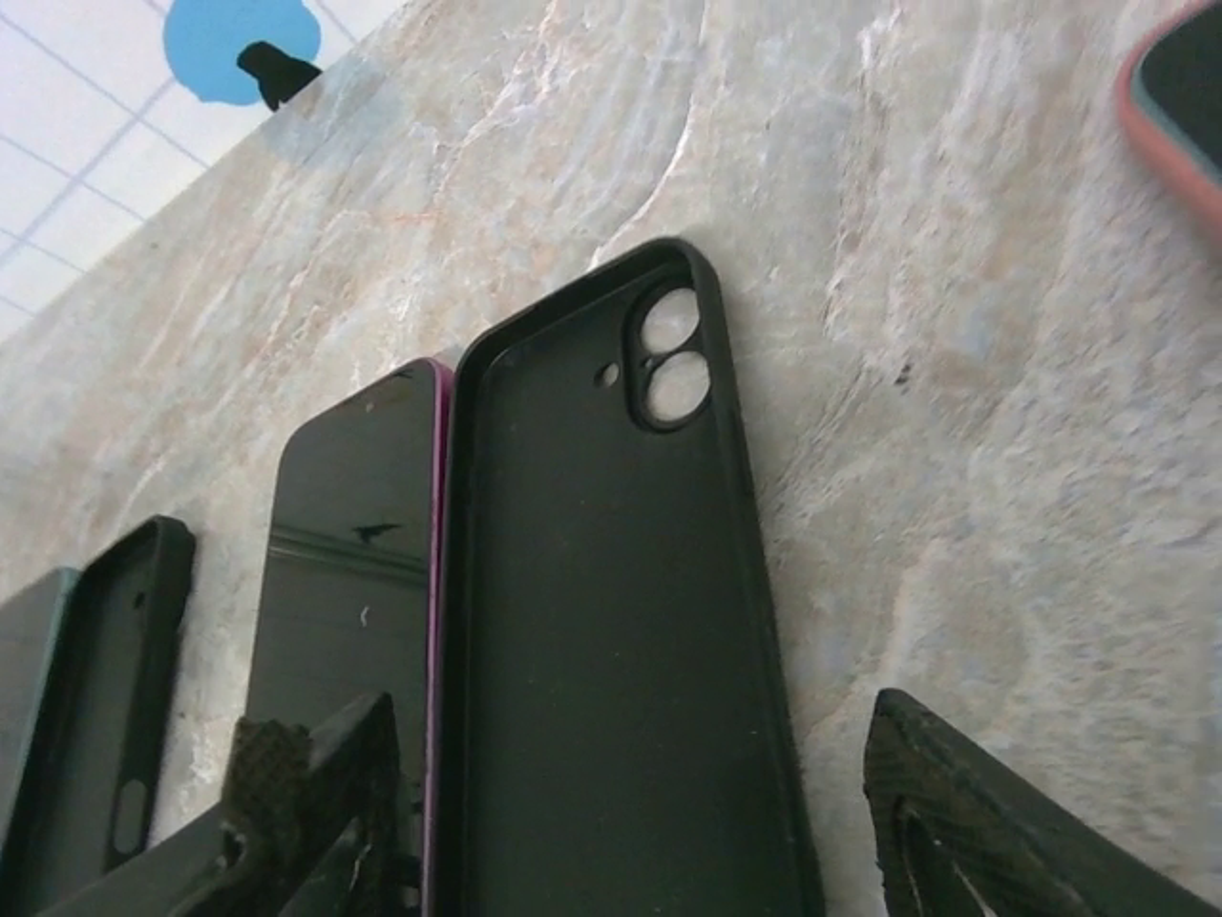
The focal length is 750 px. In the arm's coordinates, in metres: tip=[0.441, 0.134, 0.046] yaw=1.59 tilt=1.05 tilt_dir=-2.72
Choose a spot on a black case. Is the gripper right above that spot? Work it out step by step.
Black case: pixel (621, 763)
Spot straight below the gripper: (750, 754)
Error right in the picture ≈ -0.025 m
Error up in the picture ≈ 0.000 m
Picture right, in the arm's axes = (cos(yaw), sin(yaw)) = (cos(1.59), sin(1.59)) = (-0.019, 1.000)
Picture up, in the arm's axes = (-sin(yaw), cos(yaw)) = (-1.000, -0.019)
Move = error right × picture right + error up × picture up = -0.025 × (-0.019, 1.000) + 0.000 × (-1.000, -0.019) = (0.000, -0.025) m
Target = tip + move = (0.441, 0.134) + (0.000, -0.025) = (0.441, 0.109) m
Distance to move = √(0.000² + (-0.025)²) = 0.025 m
Lined up (within 0.02 m)? 0.025 ≥ 0.02, so no
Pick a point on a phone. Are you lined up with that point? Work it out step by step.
Phone: pixel (350, 625)
Spot straight below the gripper: (750, 754)
Error right in the picture ≈ -0.101 m
Error up in the picture ≈ 0.035 m
Picture right, in the arm's axes = (cos(yaw), sin(yaw)) = (cos(1.59), sin(1.59)) = (-0.019, 1.000)
Picture up, in the arm's axes = (-sin(yaw), cos(yaw)) = (-1.000, -0.019)
Move = error right × picture right + error up × picture up = -0.101 × (-0.019, 1.000) + 0.035 × (-1.000, -0.019) = (-0.033, -0.102) m
Target = tip + move = (0.441, 0.134) + (-0.033, -0.102) = (0.408, 0.032) m
Distance to move = √((-0.033)² + (-0.102)²) = 0.107 m
Lined up (within 0.02 m)? 0.107 ≥ 0.02, so no
